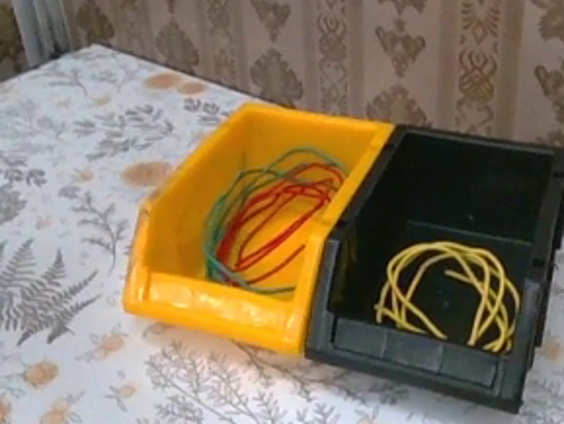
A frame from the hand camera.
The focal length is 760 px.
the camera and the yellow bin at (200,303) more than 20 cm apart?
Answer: yes
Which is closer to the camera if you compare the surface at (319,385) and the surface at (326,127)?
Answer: the surface at (319,385)
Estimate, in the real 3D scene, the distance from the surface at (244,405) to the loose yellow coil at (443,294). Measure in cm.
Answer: 14.8 cm
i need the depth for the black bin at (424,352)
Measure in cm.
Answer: 41.3 cm
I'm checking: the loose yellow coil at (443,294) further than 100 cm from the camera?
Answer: no
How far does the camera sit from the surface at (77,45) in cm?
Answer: 93.9 cm
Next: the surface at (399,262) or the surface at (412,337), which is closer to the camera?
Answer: the surface at (412,337)
